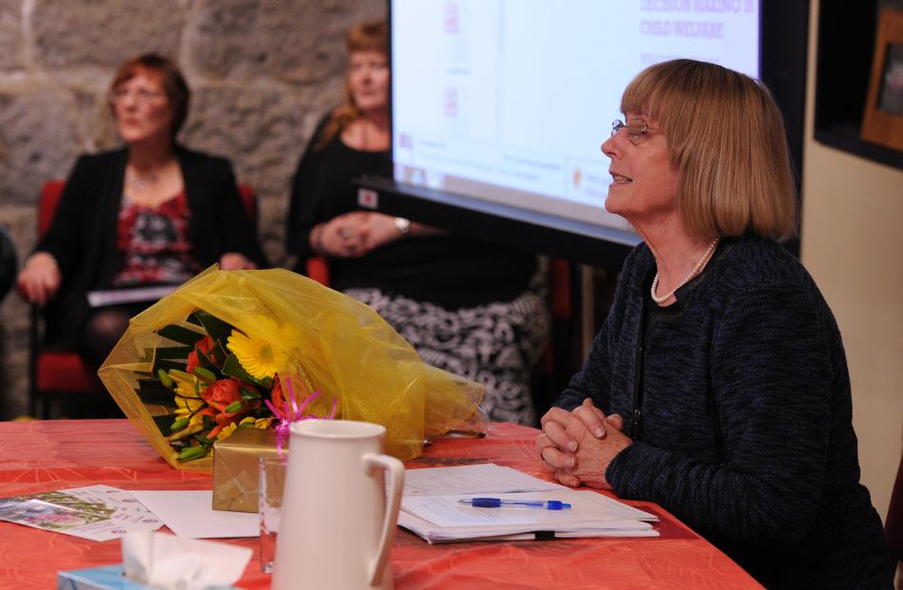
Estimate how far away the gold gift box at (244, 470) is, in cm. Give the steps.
Edge pixels: (250, 429), (250, 513)
True span across the line of sight ~ 11.1 cm
Span in pixels = 513 - 429 = 84 px
Focal length ~ 2650 px
Distance from the camera = focal length * true span / span in pixels = 2650 * 11.1 / 84 = 350.2 cm
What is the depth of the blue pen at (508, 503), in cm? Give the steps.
Edge pixels: (459, 501), (571, 505)
True span across the line of sight ~ 15.1 cm
Span in pixels = sqrt((571 - 459)**2 + (505 - 501)**2) = 112 px
Distance from the camera = focal length * true span / span in pixels = 2650 * 15.1 / 112 = 357.3 cm
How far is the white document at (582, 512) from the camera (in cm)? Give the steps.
Edge pixels: (399, 525), (657, 517)
True span across the line of sight ~ 34.4 cm
Span in pixels = sqrt((657 - 399)**2 + (525 - 517)**2) = 258 px
Distance from the camera = focal length * true span / span in pixels = 2650 * 34.4 / 258 = 353.3 cm
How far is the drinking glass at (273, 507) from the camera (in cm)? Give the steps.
Edge pixels: (273, 456), (269, 573)
True span across the line of sight ~ 14.4 cm
Span in pixels = sqrt((273 - 269)**2 + (573 - 456)**2) = 117 px
Distance from the camera = focal length * true span / span in pixels = 2650 * 14.4 / 117 = 326.2 cm
